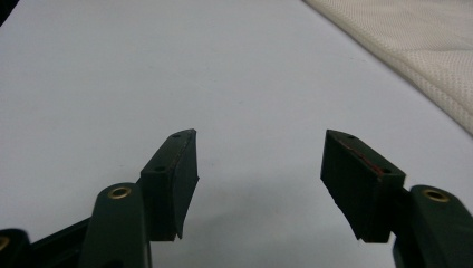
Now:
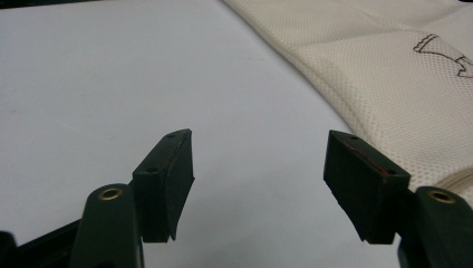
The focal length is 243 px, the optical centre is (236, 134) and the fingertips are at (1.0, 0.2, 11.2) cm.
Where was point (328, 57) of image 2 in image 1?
[441, 63]
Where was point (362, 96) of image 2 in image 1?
out of view
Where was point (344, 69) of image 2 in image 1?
[461, 75]
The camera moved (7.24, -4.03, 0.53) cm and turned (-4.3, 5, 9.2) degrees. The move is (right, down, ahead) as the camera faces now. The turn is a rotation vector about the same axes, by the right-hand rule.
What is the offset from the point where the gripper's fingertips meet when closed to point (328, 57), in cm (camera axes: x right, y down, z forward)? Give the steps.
In image 1: (441, 63)
Lens distortion: small
Without the rotation = (441, 63) rotated by (4.3, -5, -9.2) degrees = (398, 19)
Shift in x = 398 - 328 = 70 px
Pixels from centre = 398 - 236 = 162 px
Depth = (focal length * move right - pixels from centre * move ahead) / shift = (243 * 7.24 - 162 * 0.53) / 70 = (1759.32 - 85.86) / 70 = 1673.46 / 70 = 23.9 cm
Right of the camera = (x - centre x) * depth / focal length = (328 - 236) * 23.9 / 243 = 9.0 cm
Down from the camera = (y - centre y) * depth / focal length = (57 - 134) * 23.9 / 243 = -7.6 cm
Offset = (right, down, depth) - fingertips = (9.0, -7.6, 23.9) - (1.0, 0.2, 11.2) = (8.0, -7.8, 12.7) cm
Between the fingers? no
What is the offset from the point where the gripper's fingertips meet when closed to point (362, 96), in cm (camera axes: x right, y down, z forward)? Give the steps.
In image 1: out of view, so can't triangulate
Estimated depth: about 22.3 cm
Right of the camera = (x - centre x) * depth / focal length = (362 - 236) * 22.3 / 243 = 11.6 cm
Down from the camera = (y - centre y) * depth / focal length = (96 - 134) * 22.3 / 243 = -3.5 cm
Offset = (right, down, depth) - fingertips = (11.6, -3.5, 22.3) - (1.0, 0.2, 11.2) = (10.6, -3.7, 11.1) cm
Between the fingers? no
